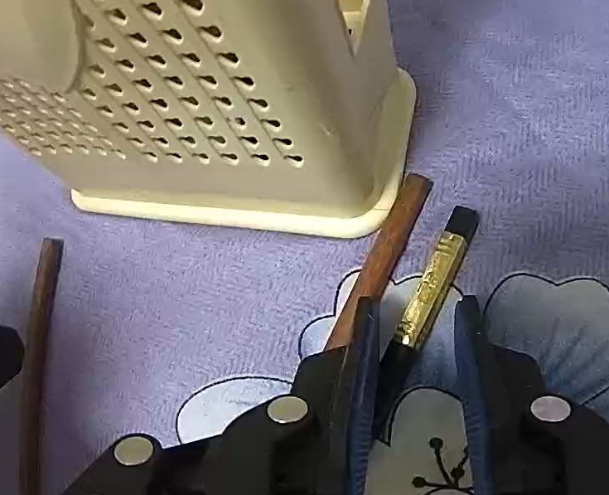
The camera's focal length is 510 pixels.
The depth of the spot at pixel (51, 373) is 16.8 centimetres.
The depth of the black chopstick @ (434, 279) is 13.0 centimetres.
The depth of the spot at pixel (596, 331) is 11.2 centimetres.
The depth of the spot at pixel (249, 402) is 13.9 centimetres.
